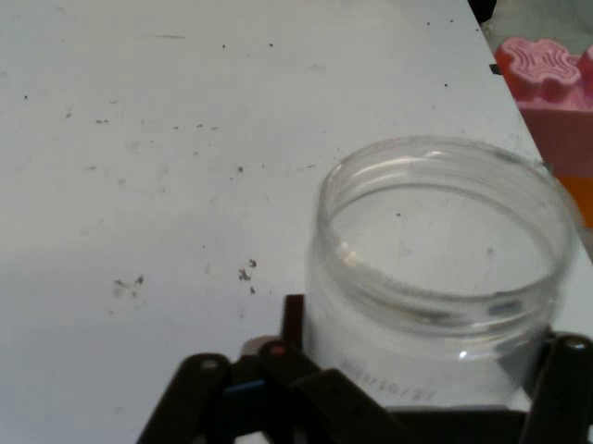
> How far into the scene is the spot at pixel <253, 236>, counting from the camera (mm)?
372 millimeters or so.
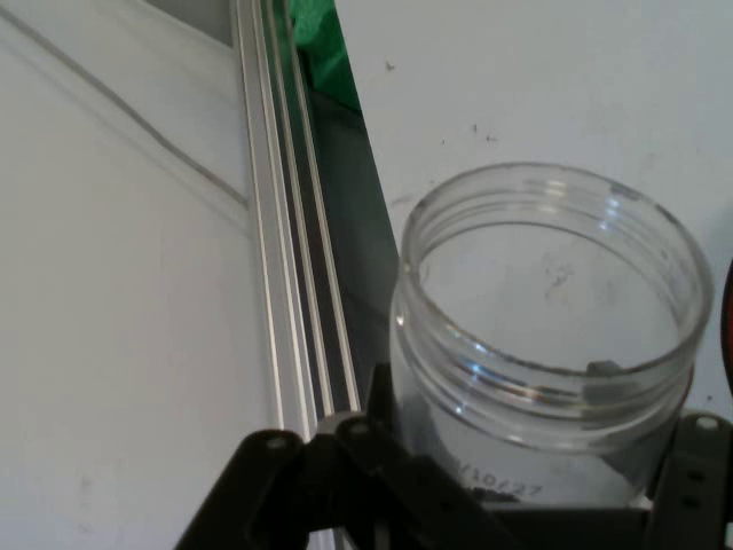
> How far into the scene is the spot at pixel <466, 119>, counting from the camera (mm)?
480 millimeters or so.
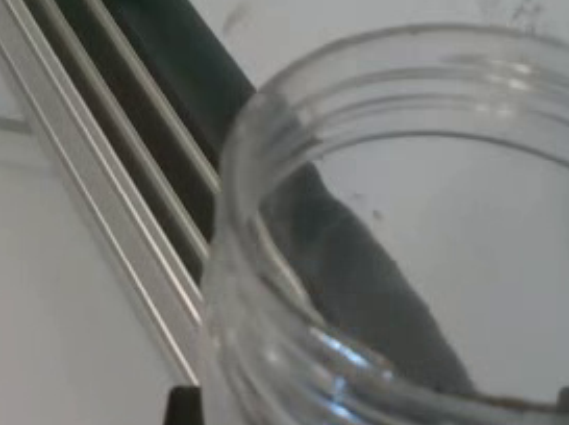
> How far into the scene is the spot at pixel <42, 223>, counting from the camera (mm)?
722 millimeters or so.
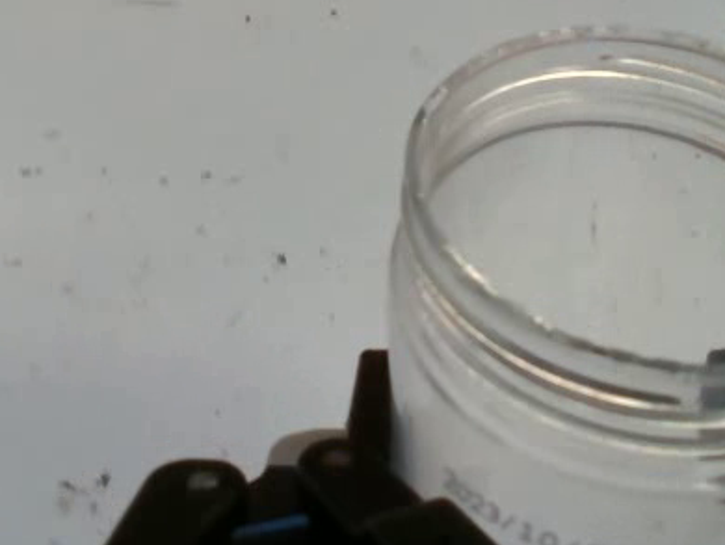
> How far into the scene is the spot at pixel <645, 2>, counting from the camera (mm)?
577 millimeters or so.
